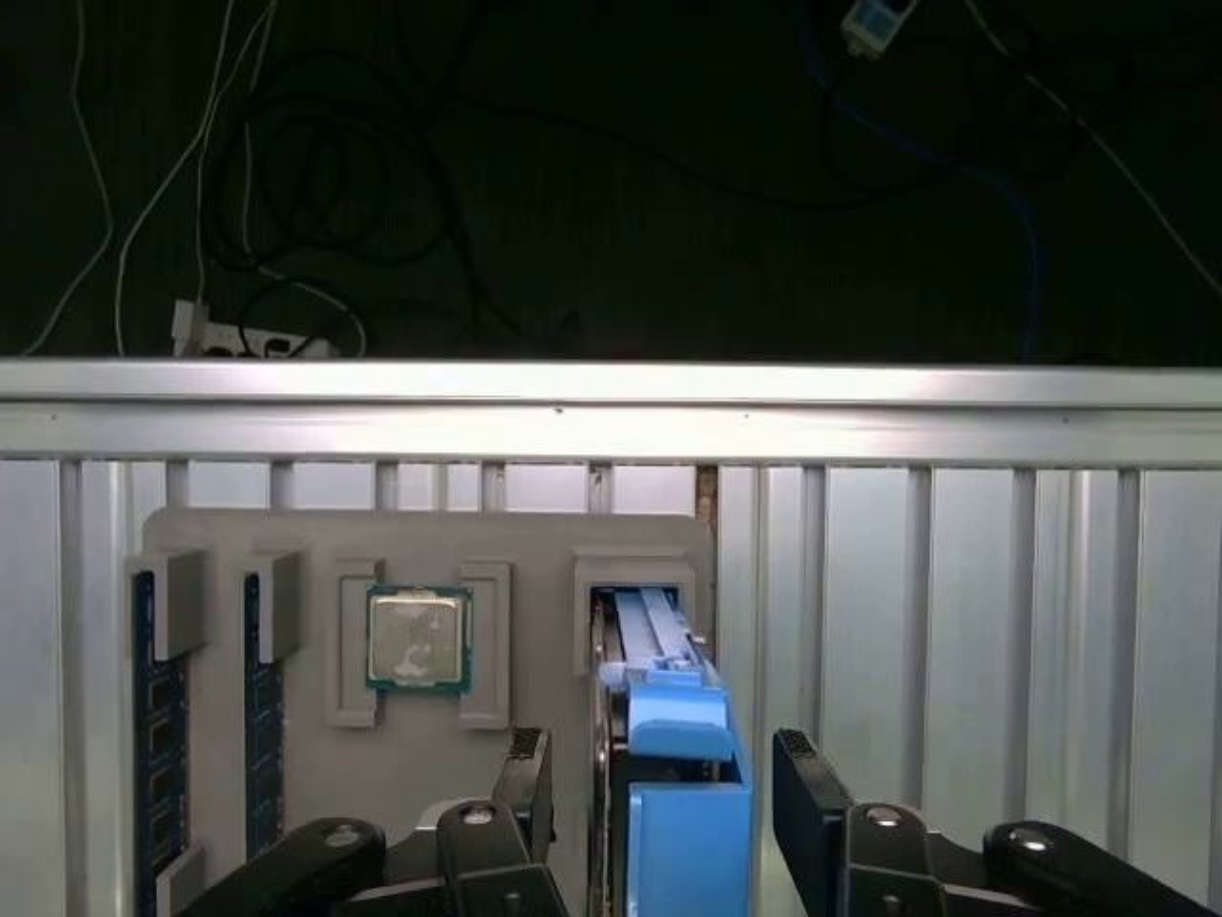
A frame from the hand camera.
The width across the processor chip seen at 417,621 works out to 0.035 m.
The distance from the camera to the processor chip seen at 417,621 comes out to 0.263 m.
